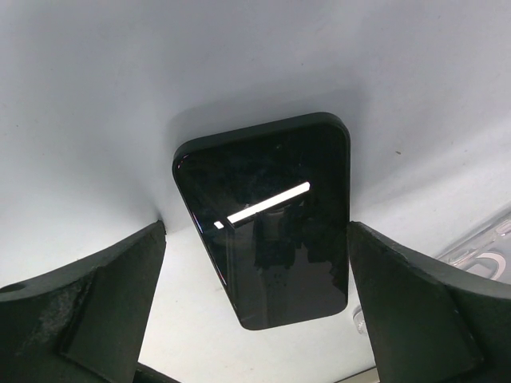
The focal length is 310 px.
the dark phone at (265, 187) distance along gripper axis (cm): 0.6
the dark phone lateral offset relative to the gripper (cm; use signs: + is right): 0.5
